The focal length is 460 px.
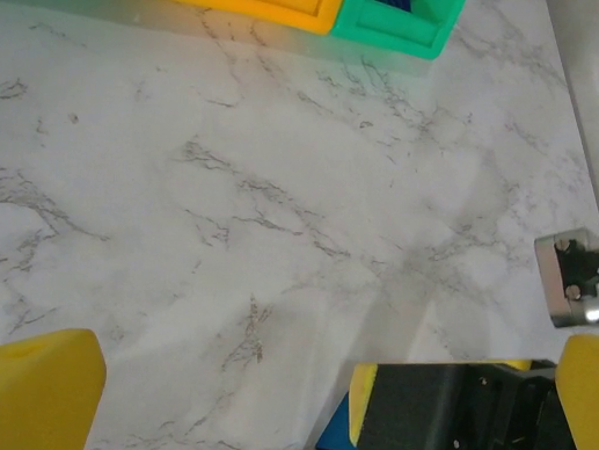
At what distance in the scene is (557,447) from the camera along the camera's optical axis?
147 millimetres

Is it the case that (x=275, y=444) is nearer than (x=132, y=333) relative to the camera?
No

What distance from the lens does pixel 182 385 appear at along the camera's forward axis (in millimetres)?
221

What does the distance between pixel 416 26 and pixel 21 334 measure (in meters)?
0.318

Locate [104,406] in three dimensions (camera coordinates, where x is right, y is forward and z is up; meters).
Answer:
(-0.083, 0.201, -0.078)

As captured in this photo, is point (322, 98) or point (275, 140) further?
point (322, 98)

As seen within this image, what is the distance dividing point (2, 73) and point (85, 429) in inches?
7.18

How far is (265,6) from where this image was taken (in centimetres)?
26.4

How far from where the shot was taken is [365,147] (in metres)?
0.336

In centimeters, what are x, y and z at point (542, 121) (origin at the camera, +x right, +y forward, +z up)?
(30.0, 53.7, 12.8)

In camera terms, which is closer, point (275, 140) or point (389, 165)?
point (275, 140)

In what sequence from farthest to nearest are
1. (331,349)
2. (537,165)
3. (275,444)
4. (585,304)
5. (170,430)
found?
(537,165) → (331,349) → (275,444) → (170,430) → (585,304)

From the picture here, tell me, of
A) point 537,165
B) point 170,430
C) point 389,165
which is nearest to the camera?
point 170,430

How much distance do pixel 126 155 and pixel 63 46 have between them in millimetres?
61

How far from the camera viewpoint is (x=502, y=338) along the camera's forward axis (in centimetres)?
37.9

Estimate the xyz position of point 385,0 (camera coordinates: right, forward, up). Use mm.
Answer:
(69, 353, 179)

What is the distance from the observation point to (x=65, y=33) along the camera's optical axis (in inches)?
9.01

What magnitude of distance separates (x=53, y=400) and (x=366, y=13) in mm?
297

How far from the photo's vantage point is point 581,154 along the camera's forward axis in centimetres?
58.5

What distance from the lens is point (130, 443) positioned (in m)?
0.203

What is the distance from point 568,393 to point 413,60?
36.4cm

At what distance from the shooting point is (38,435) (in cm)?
8.0

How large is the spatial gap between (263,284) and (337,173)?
100 mm
